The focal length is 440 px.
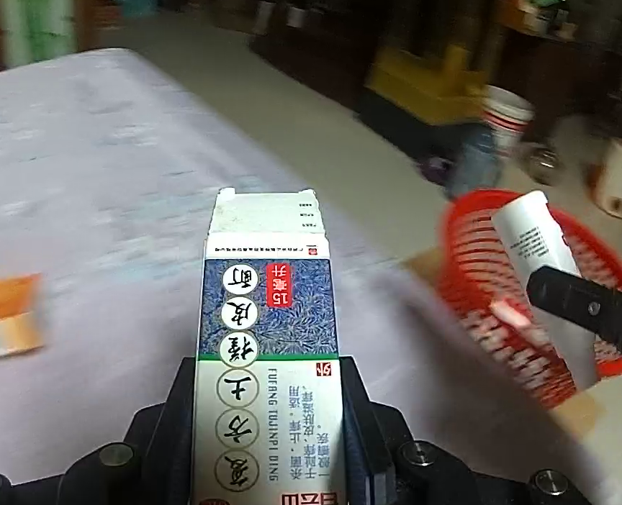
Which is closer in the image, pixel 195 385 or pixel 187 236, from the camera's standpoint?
pixel 195 385

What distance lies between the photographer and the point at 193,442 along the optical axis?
0.090 meters

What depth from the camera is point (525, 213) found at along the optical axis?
0.167 m

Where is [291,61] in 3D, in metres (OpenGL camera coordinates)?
(-0.109, 1.278, -2.775)

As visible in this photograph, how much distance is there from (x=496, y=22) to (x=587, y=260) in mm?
1927

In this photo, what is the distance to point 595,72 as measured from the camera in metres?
3.303

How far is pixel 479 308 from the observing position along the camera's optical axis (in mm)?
284

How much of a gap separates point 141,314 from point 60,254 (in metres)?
0.090

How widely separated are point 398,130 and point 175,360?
209.1cm

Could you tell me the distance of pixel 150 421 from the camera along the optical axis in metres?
0.089

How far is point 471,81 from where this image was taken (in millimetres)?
2009

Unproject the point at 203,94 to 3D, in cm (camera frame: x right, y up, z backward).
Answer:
(-59.6, 89.7, -234.4)

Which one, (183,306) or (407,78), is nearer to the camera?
(183,306)

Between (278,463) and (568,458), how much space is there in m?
0.228

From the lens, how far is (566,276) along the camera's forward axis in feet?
0.478

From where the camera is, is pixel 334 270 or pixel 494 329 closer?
pixel 494 329

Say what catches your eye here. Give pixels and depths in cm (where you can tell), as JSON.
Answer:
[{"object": "tall blue-and-white medicine box", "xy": [266, 353], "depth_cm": 10.4}, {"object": "white tube", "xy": [533, 237], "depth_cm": 16.6}, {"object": "pale lilac cloth", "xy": [21, 180], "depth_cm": 35.1}, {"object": "red mesh basket", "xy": [489, 310]}]

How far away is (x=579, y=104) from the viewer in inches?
132.90
